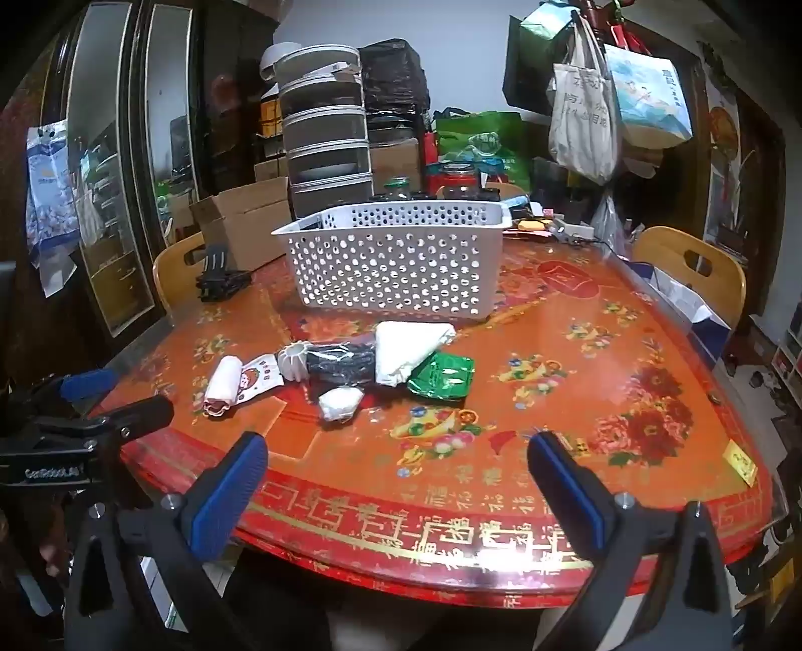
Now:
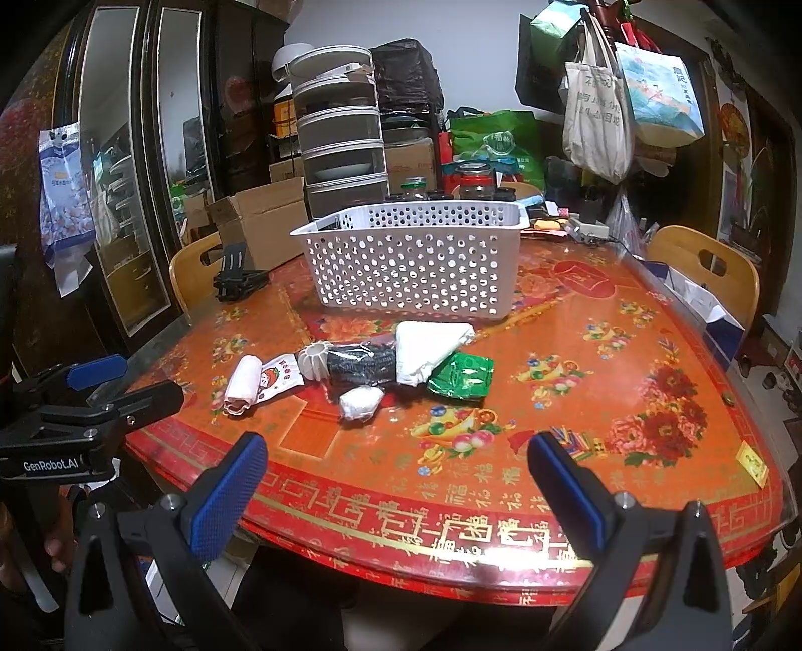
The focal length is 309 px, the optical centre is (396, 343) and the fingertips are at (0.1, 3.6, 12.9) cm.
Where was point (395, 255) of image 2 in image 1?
[376, 254]
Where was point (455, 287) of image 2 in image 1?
[436, 287]
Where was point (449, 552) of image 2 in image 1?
[430, 554]
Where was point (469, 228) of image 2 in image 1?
[452, 228]
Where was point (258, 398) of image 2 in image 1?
[238, 399]
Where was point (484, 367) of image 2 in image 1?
[465, 367]
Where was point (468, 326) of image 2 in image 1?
[449, 326]
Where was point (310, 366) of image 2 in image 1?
[289, 367]
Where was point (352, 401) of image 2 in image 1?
[331, 402]
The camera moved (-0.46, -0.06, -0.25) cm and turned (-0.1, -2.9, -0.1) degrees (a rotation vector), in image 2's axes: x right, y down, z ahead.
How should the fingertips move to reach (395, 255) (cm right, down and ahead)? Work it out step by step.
Match in image 1: (376, 254)
Lens distortion: small
Corrected for the turn = (376, 254) rotated by (0.1, 2.9, 0.1) degrees = (392, 254)
Disparity in x = 392 - 395 = -3 px, too small to triangulate
Depth: about 34.4 cm
Right of the camera: about -0.1 cm
Down from the camera: about -10.2 cm
Offset = (right, down, depth) - fingertips = (-0.1, -10.2, 34.4) - (0.1, 3.6, 12.9) = (-0.2, -13.8, 21.5) cm
Is that point where the fingertips would close? no
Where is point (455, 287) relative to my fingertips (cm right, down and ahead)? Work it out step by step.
Match in image 1: (436, 287)
Lens distortion: small
Corrected for the turn = (436, 287) rotated by (0.1, 2.9, 0.1) degrees = (452, 286)
Disparity in x = 452 - 455 = -3 px, too small to triangulate
Depth: about 35.3 cm
Right of the camera: about 6.8 cm
Down from the camera: about -6.6 cm
Offset = (right, down, depth) - fingertips = (6.8, -6.6, 35.3) - (0.1, 3.6, 12.9) = (6.7, -10.2, 22.4) cm
Is that point where the fingertips would close? no
